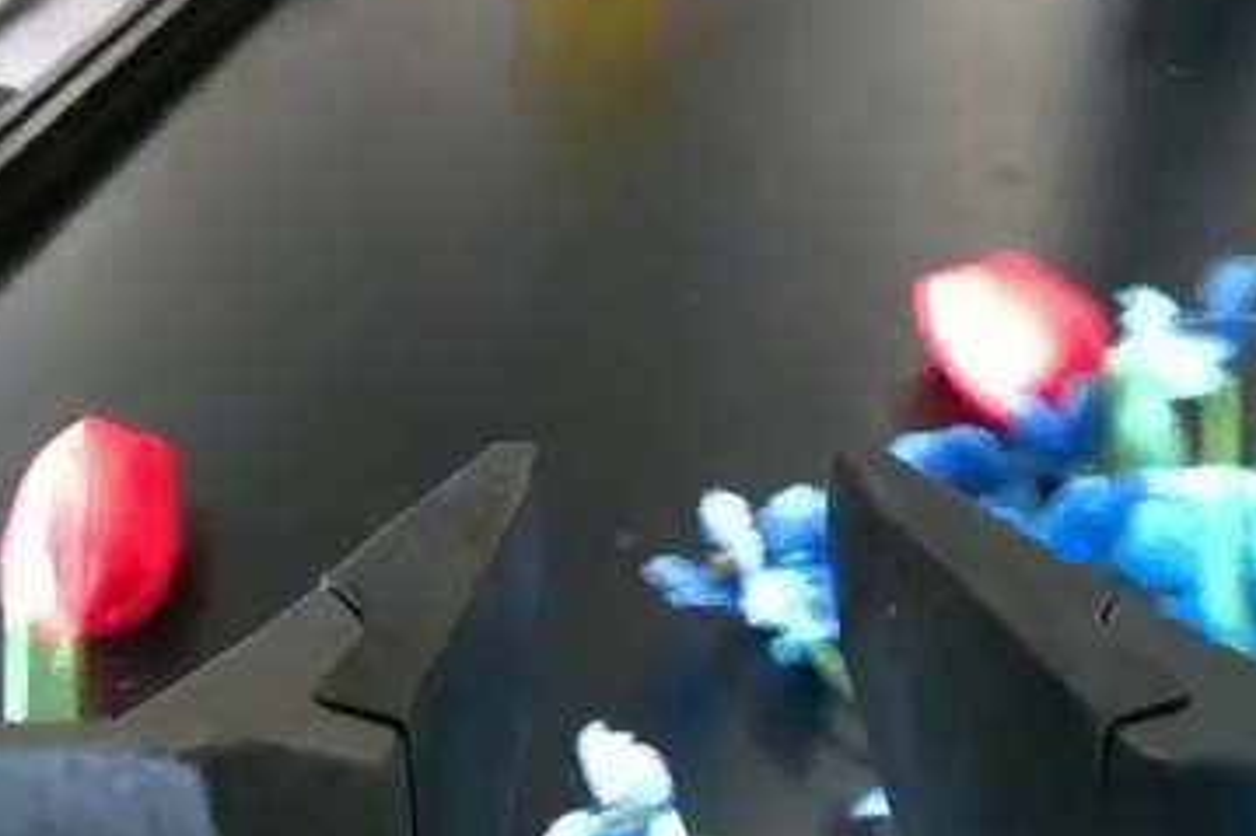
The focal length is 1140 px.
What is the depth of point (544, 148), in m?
0.360
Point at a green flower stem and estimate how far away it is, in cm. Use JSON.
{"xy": [40, 659], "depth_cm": 22.2}
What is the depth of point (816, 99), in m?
0.377
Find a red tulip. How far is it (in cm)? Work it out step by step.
Location: (92, 529)
Edge pixels: (90, 418), (90, 634)
Size in the image = 634 - 418 = 216 px
Actual size ≈ 4.7 cm
Depth = focal length * actual size / size in the image = 1140 * 4.7 / 216 = 24.8 cm
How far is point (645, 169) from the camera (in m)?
0.352
